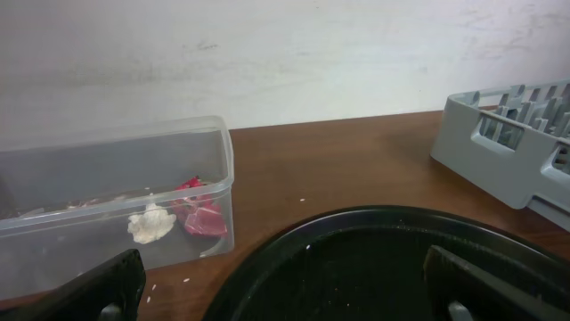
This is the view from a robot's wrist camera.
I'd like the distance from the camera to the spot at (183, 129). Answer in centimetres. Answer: 40.2 centimetres
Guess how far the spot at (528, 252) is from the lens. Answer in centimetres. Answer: 28.9 centimetres
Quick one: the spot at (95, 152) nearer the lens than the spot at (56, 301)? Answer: no
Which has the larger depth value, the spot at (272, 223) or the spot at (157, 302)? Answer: the spot at (272, 223)
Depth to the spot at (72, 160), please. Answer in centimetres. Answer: 39.0 centimetres
